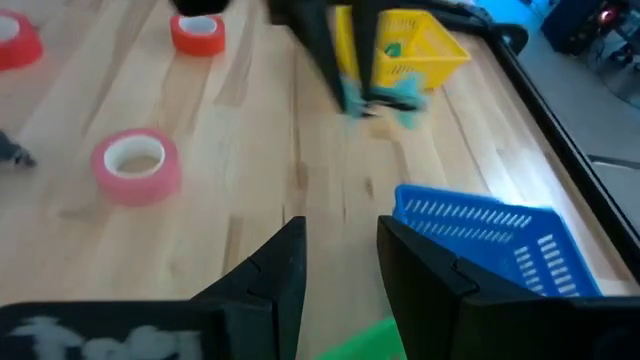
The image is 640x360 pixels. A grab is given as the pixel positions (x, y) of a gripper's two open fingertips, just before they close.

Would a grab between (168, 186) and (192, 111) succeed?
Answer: No

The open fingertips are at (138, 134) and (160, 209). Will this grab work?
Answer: Yes

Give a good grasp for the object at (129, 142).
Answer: [[82, 185], [191, 159]]

